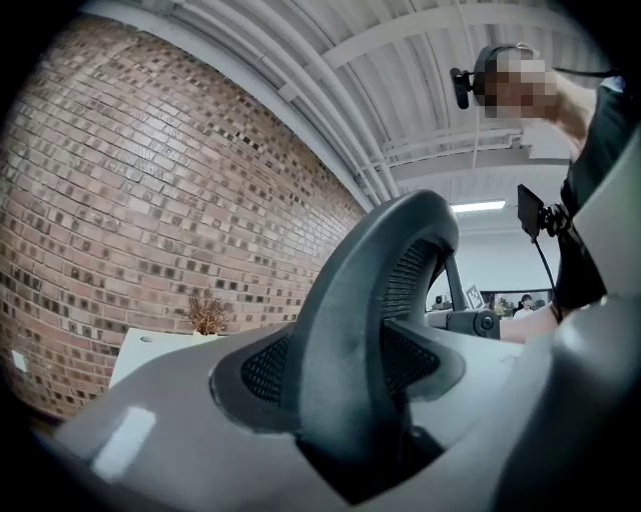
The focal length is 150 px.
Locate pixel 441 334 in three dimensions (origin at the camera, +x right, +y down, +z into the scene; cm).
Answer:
(6.6, 4.8, 6.5)

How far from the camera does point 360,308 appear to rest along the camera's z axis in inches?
3.36

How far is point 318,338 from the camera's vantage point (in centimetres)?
7.5

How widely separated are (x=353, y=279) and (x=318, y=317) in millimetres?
28

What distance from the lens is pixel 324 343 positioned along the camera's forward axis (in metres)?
0.076

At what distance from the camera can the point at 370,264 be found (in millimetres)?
87

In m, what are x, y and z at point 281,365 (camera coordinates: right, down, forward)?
(-0.025, 0.071, 0.078)

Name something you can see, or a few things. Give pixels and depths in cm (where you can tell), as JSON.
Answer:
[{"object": "ceiling pipes", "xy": [340, 90]}, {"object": "dried plant", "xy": [208, 314]}, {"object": "white desk", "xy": [150, 349]}, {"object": "person", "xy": [600, 140]}, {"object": "office chair", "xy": [352, 289], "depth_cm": 8.3}, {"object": "brick wall", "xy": [150, 200]}]

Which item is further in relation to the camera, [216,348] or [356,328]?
[356,328]

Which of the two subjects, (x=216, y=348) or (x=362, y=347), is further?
(x=362, y=347)

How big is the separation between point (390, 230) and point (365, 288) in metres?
0.041

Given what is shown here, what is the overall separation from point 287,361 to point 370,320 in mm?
57

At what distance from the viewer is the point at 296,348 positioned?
2.92 inches

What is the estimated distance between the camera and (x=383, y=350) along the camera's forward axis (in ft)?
0.309

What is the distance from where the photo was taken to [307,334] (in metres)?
0.073

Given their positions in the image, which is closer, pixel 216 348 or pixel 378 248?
pixel 216 348

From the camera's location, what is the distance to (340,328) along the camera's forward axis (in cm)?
8.0

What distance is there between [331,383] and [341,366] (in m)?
0.013
